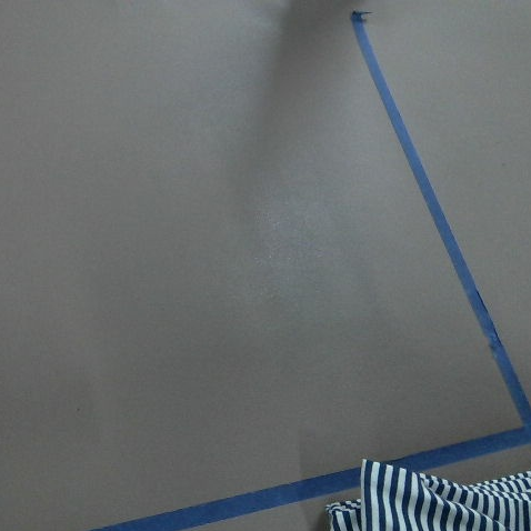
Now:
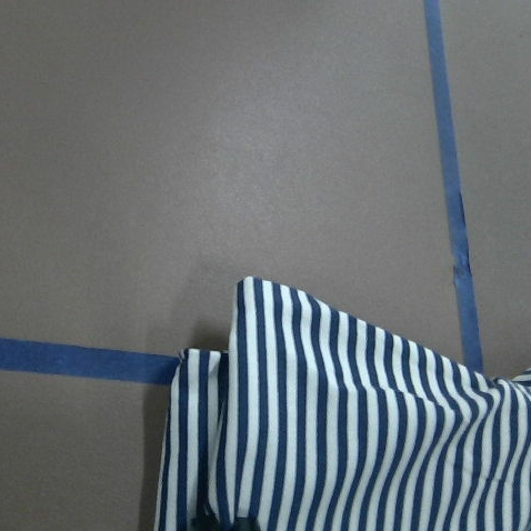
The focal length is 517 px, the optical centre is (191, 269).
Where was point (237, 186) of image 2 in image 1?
[335, 345]
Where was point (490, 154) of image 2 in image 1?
[488, 252]
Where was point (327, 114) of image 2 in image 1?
[372, 271]
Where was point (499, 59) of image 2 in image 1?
[471, 175]
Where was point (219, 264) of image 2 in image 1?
[343, 402]
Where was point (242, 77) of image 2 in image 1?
[311, 268]
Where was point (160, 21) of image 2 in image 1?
[250, 252]
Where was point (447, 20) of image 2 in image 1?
[426, 163]
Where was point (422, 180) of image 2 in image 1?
[448, 291]
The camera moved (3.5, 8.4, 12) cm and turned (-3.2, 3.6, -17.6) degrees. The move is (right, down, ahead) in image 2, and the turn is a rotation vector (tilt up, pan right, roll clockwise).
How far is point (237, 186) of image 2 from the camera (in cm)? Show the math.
Same point in image 1: (335, 345)
Lens distortion: small
Corrected for the turn = (335, 345) rotated by (3.2, -3.6, 17.6) degrees = (275, 349)
Shift in y = 349 - 186 = 163 px
Pixels from centre = 349 - 269 = 80 px
Depth = (focal length * move down - pixels from centre * move ahead) / shift = (517 * 8.4 - 80 * 12) / 163 = (4342.8 - 960) / 163 = 3382.8 / 163 = 20.8 cm
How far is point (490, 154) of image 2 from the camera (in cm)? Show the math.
Same point in image 1: (488, 252)
Lens distortion: small
Corrected for the turn = (488, 252) rotated by (3.2, -3.6, 17.6) degrees = (442, 307)
Shift in y = 307 - 154 = 153 px
Pixels from centre = 307 - 269 = 38 px
Depth = (focal length * move down - pixels from centre * move ahead) / shift = (517 * 8.4 - 38 * 12) / 153 = (4342.8 - 456) / 153 = 3886.8 / 153 = 25.4 cm
